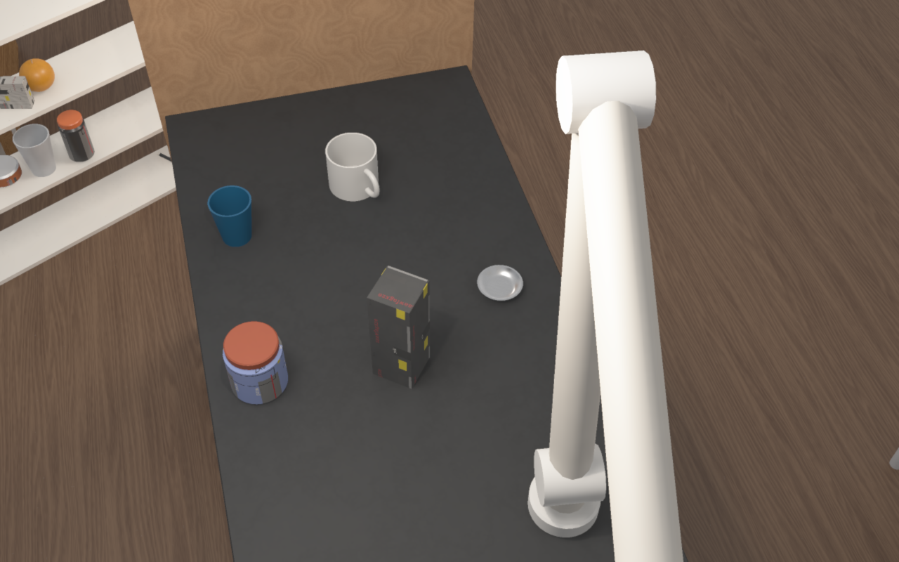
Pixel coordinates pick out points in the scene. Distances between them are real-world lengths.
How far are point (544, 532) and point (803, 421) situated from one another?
1.134m

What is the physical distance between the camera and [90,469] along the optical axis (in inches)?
90.02

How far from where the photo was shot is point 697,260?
2.693 meters

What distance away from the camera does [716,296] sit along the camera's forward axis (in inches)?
103.06

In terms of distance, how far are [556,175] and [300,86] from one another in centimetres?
101.6

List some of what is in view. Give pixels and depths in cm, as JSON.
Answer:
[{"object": "bowl", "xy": [500, 282], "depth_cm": 176.5}, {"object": "cup", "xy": [232, 214], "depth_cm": 182.4}]

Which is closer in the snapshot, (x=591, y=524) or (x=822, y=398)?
(x=591, y=524)

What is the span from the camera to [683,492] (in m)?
2.269

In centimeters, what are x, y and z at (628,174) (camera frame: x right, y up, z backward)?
(17.3, 10.3, -100.3)

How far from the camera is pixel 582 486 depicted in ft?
4.594

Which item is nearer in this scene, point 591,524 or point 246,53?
point 591,524

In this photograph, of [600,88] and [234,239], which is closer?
[600,88]

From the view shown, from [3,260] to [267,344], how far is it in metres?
1.404

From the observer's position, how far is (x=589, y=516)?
1458 millimetres

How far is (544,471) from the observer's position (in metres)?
1.397

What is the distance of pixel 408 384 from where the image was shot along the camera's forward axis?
1.626 m

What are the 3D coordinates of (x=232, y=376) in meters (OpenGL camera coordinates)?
(-0.328, -0.145, -1.567)

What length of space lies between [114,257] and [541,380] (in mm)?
1458
